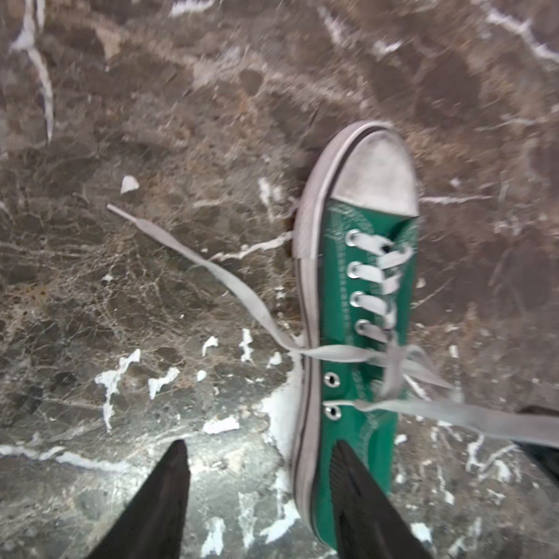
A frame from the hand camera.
**After turning this image 90 degrees to the right, is the scuffed white toe cap at <376, 183> in the top or bottom half?**
bottom

**Say the scuffed white toe cap at <376, 183> is blown leftward. Does it drift toward the middle or the edge of the image?**
the middle

